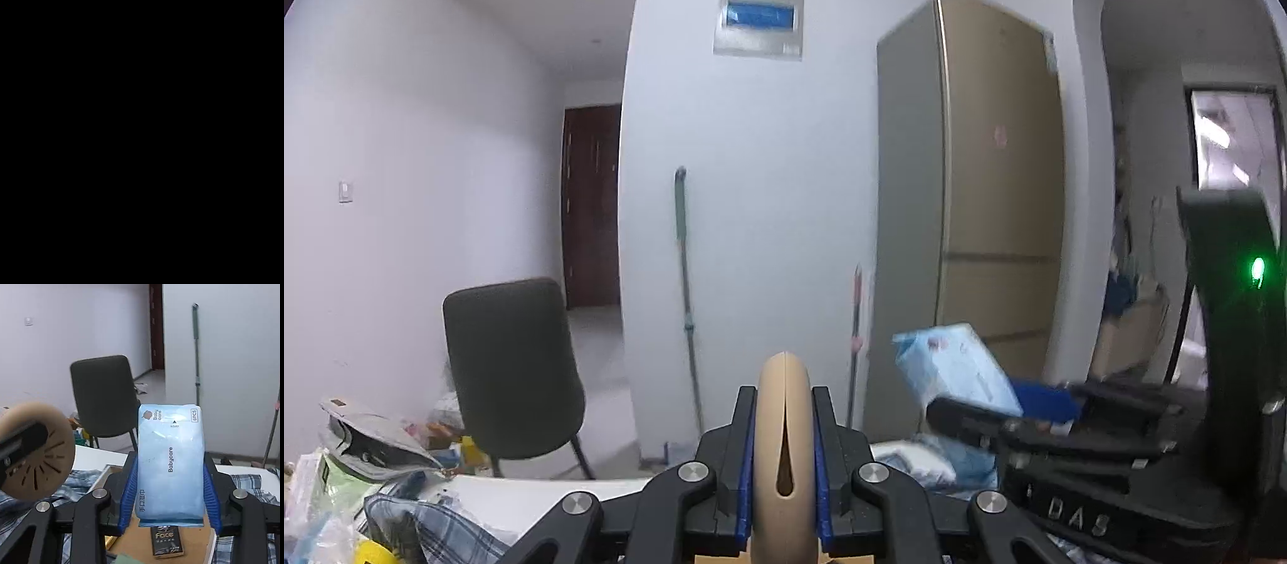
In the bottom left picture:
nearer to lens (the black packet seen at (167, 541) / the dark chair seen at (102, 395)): The black packet
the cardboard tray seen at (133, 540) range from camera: 299 mm
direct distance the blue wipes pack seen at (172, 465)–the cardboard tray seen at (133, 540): 267 mm
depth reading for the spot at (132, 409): 1246 mm
